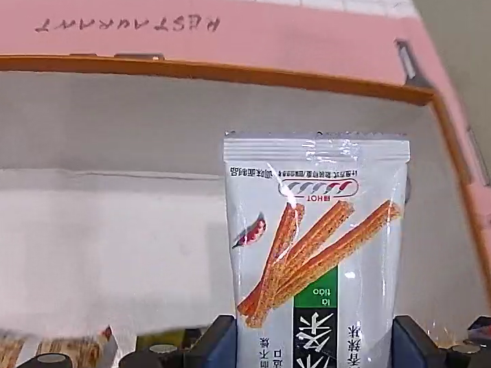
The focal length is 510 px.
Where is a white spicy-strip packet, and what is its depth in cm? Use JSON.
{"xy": [315, 208], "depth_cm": 15.6}
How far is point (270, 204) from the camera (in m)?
0.155
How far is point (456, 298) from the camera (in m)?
0.284
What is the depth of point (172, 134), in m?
0.308
